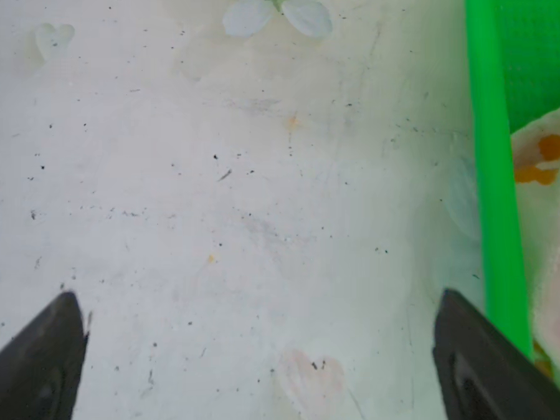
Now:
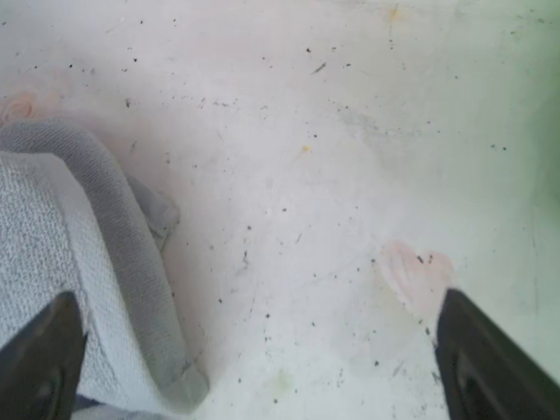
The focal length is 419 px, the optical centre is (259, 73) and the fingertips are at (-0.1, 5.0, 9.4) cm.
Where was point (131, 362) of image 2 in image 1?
out of view
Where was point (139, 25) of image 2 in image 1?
[48, 129]
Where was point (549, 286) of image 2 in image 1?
[423, 383]
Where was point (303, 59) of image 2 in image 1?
[210, 166]
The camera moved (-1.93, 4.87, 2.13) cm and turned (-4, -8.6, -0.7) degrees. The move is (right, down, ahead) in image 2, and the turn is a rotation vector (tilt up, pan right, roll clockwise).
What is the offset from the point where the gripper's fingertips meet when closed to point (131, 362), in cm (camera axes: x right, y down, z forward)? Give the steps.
Same point in image 1: out of view, so can't triangulate
Depth ≈ 17.5 cm
Right of the camera ≈ -5.3 cm
Down from the camera ≈ 11.2 cm
Offset = (right, down, depth) − fingertips = (-5.3, 11.2, 17.5) − (-0.1, 5.0, 9.4) = (-5.2, 6.2, 8.1) cm
Would closing now pinch that exact spot? no
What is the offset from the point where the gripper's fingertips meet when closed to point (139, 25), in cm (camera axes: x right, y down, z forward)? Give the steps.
Same point in image 1: (48, 129)
Lens distortion: small, but non-square pixels can throw off triangulation
Depth ≈ 31.2 cm
Right of the camera ≈ -8.9 cm
Down from the camera ≈ -3.4 cm
Offset = (right, down, depth) − fingertips = (-8.9, -3.4, 31.2) − (-0.1, 5.0, 9.4) = (-8.8, -8.4, 21.8) cm
Would closing now pinch that exact spot? no
